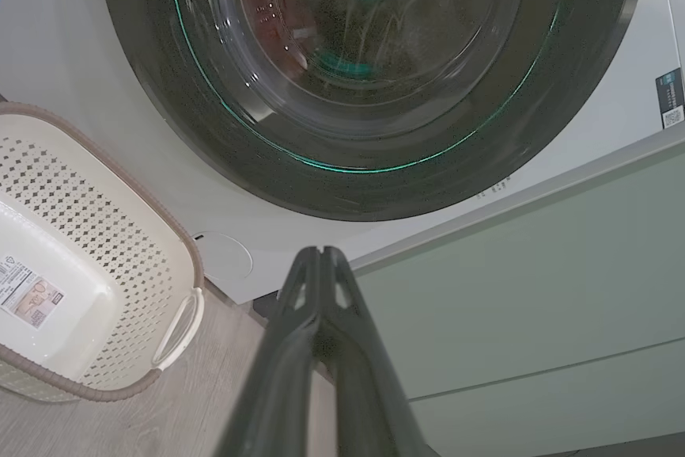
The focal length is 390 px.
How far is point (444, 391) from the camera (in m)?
0.846
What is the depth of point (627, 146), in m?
0.431
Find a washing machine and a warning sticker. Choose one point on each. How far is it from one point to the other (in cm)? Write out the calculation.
Washing machine: pixel (345, 90), depth ~ 45.5 cm
Warning sticker: pixel (14, 288), depth ~ 45.3 cm
Gap across the image ~ 45.5 cm
Depth gap = 45.5 - 45.3 = 0.2 cm
Straight-line distance = sqrt(gap across the image**2 + depth gap**2) = sqrt(45.5**2 + 0.2**2) = 45.5 cm
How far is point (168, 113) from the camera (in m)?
0.444
